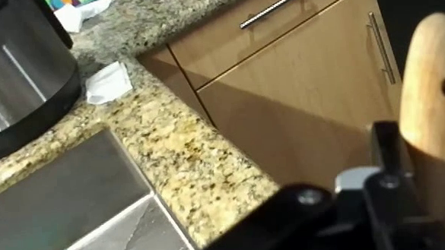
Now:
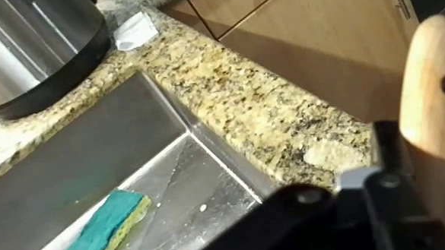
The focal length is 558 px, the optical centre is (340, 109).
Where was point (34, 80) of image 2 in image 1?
out of view
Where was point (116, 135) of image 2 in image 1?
[74, 193]
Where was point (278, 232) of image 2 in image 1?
on the gripper
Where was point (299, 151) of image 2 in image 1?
out of view
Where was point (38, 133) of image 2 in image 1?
out of view
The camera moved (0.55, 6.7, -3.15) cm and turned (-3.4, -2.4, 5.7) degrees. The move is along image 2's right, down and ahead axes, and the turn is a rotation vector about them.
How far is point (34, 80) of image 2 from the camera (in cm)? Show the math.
Same point in image 1: out of view, so can't triangulate
Depth by eye ≈ 79.3 cm
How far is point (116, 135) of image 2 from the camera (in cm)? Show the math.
Same point in image 1: (74, 193)
Lens distortion: small
Without the rotation = (74, 193) rotated by (3.4, 2.4, -5.7) degrees = (112, 182)
Shift in y = 182 − 135 = 47 px
Pixels from centre = 182 − 109 = 73 px
Depth = (focal length × move down − pixels from centre × move ahead) ÷ shift = (558 × 6.7 − 73 × (-3.15)) ÷ 47 = (3738.6 − (-229.95)) ÷ 47 = 3968.55 ÷ 47 = 84.4 cm
